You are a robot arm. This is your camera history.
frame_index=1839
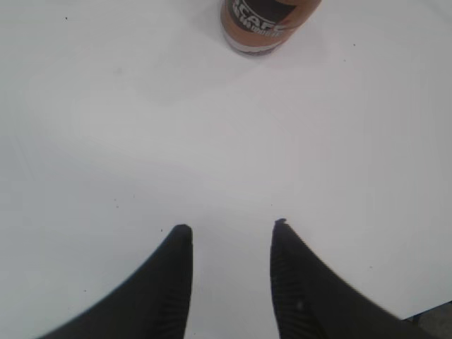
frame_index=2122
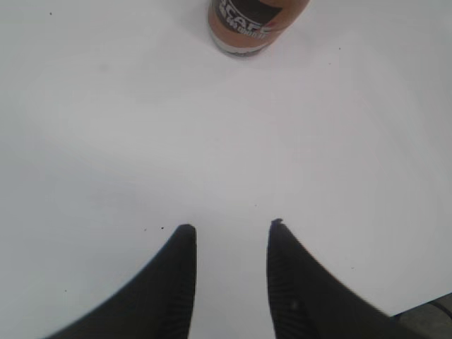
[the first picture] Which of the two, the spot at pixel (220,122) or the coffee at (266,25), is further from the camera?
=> The spot at pixel (220,122)
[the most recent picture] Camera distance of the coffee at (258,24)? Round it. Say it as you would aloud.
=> Twenty-one centimetres
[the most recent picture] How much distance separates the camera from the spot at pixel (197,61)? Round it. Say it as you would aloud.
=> Twenty-seven centimetres
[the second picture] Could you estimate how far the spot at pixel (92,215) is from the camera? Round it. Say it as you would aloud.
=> Twenty-five centimetres
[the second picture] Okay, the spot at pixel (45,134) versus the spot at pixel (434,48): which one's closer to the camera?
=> The spot at pixel (45,134)
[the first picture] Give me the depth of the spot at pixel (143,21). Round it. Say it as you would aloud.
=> Twenty-six centimetres
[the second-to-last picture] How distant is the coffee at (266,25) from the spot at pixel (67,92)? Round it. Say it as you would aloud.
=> Fifteen centimetres
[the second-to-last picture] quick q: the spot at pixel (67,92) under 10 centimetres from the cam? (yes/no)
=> No
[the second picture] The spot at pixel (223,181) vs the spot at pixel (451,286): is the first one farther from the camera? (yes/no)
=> No
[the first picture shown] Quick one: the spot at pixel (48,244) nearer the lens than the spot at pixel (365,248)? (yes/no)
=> Yes
